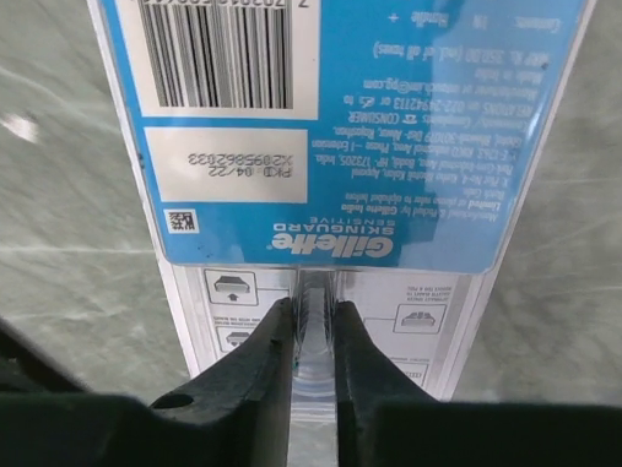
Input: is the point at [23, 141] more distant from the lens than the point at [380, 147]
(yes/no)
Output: Yes.
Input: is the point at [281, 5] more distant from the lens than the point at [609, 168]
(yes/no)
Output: No.
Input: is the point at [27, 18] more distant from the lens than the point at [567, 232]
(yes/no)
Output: No.
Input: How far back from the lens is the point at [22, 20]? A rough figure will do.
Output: That's 12cm.
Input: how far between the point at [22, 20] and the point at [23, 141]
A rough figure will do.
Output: That's roughly 4cm.
